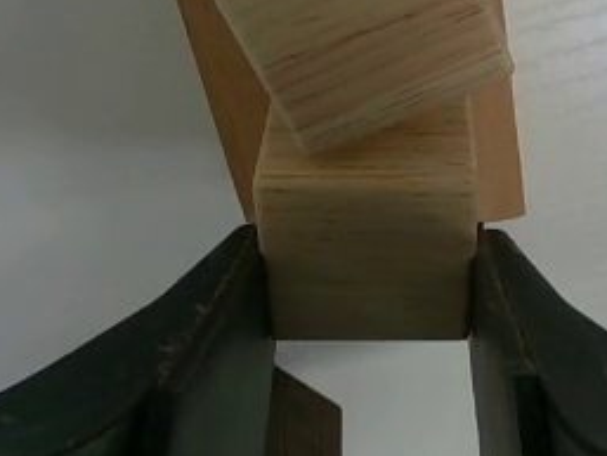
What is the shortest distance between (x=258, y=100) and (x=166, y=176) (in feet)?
0.107

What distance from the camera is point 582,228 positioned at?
0.179 m

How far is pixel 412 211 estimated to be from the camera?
0.125 metres

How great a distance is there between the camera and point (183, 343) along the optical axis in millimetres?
97

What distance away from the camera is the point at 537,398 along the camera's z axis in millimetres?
78

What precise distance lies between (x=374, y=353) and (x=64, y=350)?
0.211 ft

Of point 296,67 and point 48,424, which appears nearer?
point 48,424

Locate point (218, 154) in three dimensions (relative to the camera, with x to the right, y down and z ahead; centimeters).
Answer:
(-1.5, -1.4, 17.3)

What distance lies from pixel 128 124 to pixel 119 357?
0.083 m

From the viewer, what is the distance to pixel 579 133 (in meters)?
0.167

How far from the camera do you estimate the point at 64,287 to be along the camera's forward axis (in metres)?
0.192

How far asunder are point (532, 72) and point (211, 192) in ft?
0.209

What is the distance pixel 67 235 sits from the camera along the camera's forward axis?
7.27 inches

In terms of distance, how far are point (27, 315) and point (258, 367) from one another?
0.082 m

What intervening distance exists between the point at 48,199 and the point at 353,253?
73 millimetres

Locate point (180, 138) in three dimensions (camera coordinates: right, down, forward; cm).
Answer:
(-2.2, -1.7, 17.1)

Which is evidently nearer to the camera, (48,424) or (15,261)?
(48,424)

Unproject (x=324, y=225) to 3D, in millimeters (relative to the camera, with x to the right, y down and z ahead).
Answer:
(3, 0, 129)

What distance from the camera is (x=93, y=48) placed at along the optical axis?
0.528ft

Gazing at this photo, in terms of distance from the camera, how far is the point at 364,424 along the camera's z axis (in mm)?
213

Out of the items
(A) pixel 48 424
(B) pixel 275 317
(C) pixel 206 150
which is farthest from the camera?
(C) pixel 206 150

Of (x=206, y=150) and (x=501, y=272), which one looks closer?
(x=501, y=272)

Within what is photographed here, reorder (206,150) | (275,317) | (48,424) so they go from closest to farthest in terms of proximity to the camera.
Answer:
(48,424) < (275,317) < (206,150)
